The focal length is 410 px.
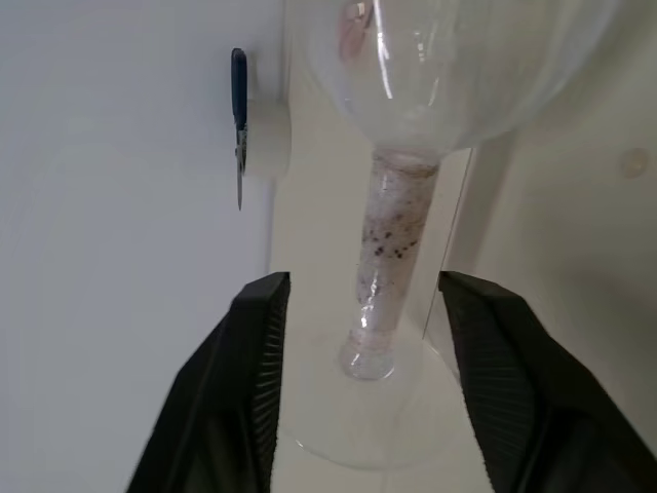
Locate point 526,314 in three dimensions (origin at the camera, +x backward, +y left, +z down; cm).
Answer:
(-7.4, -3.7, 1.2)

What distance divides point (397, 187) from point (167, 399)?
0.07 meters

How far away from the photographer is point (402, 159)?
0.09 meters

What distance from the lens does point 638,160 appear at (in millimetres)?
91

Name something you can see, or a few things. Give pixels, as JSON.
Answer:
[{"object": "glass", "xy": [395, 247]}]

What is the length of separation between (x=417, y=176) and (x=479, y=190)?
0.06m

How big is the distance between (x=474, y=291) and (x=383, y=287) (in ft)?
0.10

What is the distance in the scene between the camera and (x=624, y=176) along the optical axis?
0.306 feet

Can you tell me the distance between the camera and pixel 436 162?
0.293ft

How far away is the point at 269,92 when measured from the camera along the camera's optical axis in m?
0.47

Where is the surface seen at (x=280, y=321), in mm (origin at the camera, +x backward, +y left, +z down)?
(-83, 9, 15)

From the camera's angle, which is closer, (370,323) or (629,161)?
(629,161)

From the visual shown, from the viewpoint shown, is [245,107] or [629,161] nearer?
[629,161]

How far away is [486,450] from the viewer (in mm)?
76

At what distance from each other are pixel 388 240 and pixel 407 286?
19 mm

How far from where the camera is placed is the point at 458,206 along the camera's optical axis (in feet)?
0.51

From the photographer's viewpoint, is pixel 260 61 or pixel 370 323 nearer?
pixel 370 323

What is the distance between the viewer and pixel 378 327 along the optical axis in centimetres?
13.0
